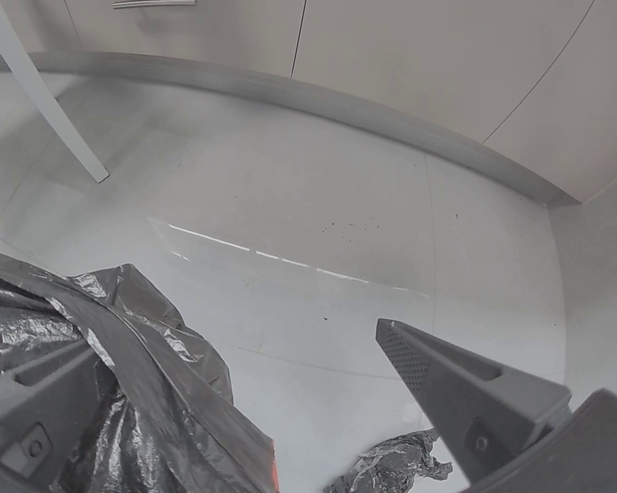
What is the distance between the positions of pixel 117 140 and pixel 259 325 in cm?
42.2

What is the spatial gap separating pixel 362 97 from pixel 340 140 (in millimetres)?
115

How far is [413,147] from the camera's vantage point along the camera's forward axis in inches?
20.85

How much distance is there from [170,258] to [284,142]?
0.959 feet

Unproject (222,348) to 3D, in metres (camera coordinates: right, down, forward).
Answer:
(-0.107, 0.138, 0.312)

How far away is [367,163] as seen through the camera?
0.475 metres

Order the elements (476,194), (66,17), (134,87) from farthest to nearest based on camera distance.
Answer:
(476,194), (134,87), (66,17)

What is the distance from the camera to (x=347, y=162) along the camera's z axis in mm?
463

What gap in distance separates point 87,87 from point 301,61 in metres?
0.534

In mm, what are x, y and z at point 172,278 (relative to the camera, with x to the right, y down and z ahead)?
(-187, 51, 316)

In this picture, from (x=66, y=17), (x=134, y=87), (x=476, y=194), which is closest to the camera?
(x=66, y=17)

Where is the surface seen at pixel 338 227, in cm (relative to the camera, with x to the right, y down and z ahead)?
(5.0, -3.1, 41.2)

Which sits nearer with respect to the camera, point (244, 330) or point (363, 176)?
point (244, 330)

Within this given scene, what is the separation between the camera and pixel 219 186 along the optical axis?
38.0 centimetres

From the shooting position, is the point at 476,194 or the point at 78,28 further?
the point at 476,194

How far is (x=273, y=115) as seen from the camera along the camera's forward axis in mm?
461

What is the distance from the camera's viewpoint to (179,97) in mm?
421

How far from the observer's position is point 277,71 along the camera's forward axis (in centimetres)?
34.5

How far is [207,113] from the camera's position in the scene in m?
0.423

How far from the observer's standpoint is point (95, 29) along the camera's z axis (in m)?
0.234

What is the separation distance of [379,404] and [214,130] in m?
0.530

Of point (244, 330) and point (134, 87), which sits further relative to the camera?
point (134, 87)

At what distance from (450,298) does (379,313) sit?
0.145 m
